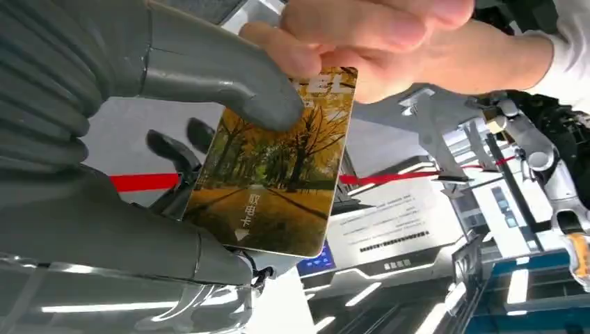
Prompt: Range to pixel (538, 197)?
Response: Roughly 5907 millimeters

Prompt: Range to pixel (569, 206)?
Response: Roughly 1205 millimeters

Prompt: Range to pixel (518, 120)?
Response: Roughly 1370 millimeters

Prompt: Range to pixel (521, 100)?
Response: Roughly 1449 millimeters

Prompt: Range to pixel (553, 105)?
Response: Roughly 1407 millimeters

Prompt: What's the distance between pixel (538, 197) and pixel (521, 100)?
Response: Roughly 5877 millimeters

